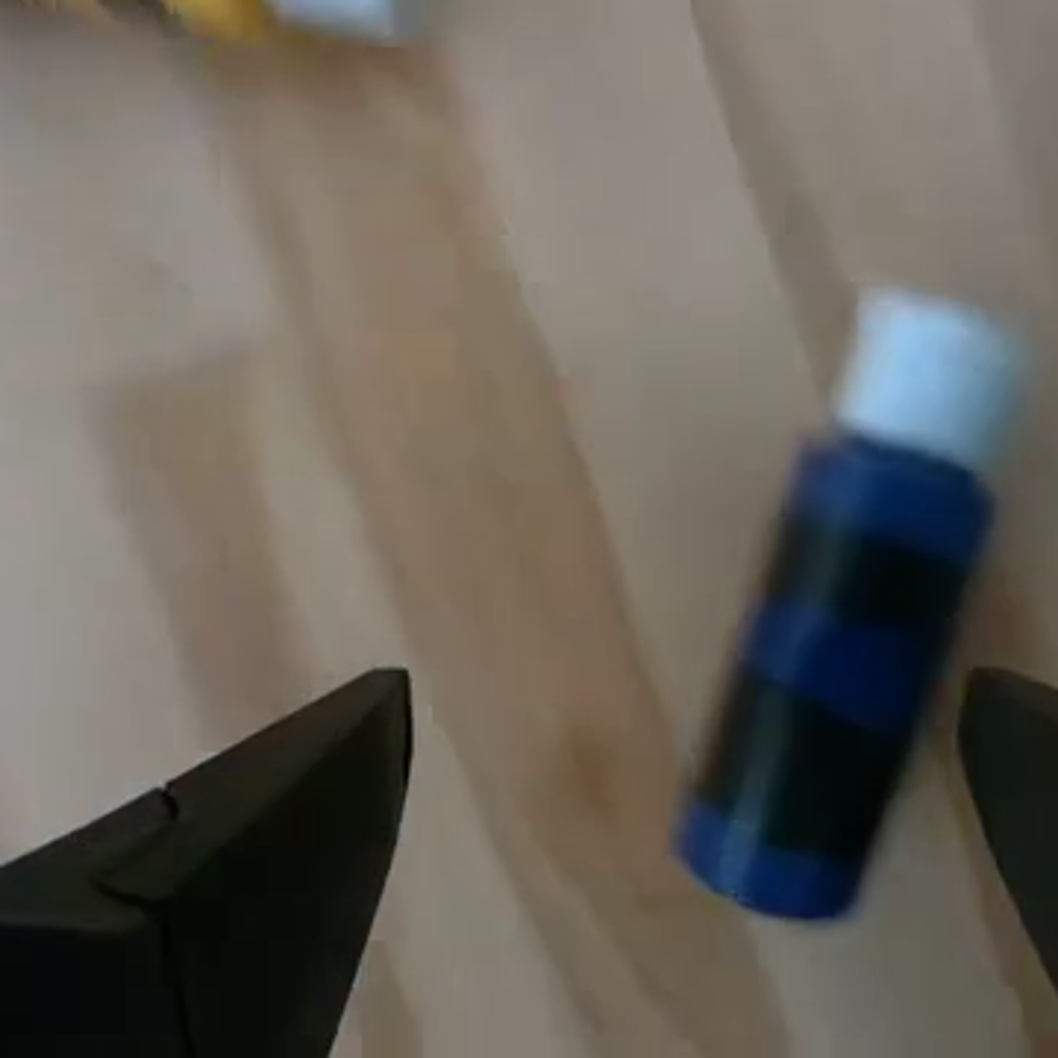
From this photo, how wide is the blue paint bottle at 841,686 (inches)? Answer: 1.2 inches
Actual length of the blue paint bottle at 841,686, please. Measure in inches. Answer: 3.9 inches
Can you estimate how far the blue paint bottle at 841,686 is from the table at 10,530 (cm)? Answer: 16.0 centimeters
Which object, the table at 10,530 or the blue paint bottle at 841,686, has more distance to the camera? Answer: the table
